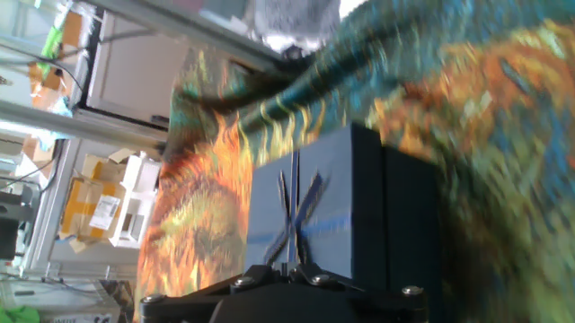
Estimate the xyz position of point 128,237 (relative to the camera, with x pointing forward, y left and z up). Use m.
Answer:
(1.700, 0.673, -0.332)

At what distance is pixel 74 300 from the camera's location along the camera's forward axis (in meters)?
2.770

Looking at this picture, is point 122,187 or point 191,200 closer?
point 191,200

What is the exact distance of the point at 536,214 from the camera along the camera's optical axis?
0.970 feet

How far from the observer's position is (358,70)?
1.501 feet

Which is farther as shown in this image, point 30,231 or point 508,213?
point 30,231

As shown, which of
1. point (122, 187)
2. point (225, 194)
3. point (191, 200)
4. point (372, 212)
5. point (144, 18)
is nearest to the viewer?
point (372, 212)

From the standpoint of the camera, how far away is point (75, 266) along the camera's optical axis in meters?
1.865

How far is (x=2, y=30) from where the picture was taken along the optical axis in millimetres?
4027

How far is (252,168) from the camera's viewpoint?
59.3 centimetres

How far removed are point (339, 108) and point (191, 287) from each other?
0.383 meters

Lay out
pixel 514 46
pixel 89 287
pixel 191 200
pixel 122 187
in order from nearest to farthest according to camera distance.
1. pixel 514 46
2. pixel 191 200
3. pixel 122 187
4. pixel 89 287

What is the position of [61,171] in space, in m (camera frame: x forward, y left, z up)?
(1.739, 0.975, -0.060)

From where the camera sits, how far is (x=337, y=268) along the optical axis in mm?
284

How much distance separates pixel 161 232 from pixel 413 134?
527 millimetres

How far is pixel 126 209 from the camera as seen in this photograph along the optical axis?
5.458 ft

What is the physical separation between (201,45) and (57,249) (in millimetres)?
1685

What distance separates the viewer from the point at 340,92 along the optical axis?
1.576 ft

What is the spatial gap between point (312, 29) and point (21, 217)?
182.0cm

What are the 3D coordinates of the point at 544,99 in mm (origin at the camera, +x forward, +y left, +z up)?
(310, -194, 45)

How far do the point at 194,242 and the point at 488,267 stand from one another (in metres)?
0.482

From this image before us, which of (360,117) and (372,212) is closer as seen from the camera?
(372,212)

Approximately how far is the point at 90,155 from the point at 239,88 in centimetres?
149.1
